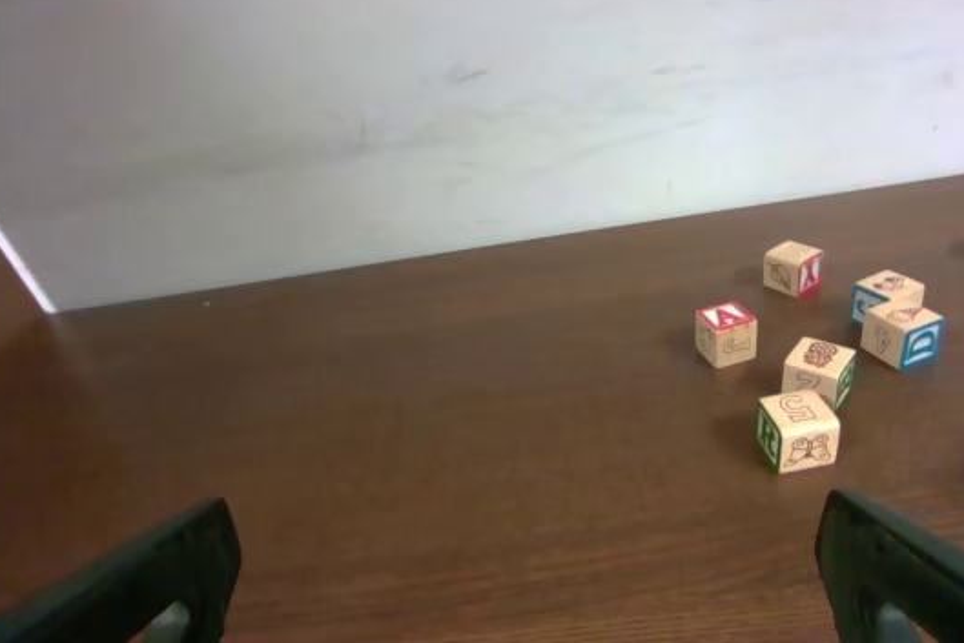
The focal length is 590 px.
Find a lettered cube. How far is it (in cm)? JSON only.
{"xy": [799, 427], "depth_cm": 29.8}
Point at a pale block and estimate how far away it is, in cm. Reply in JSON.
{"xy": [819, 361], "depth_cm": 33.8}
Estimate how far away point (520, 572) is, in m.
0.285
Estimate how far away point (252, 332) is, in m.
0.551
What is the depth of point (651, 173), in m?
0.609
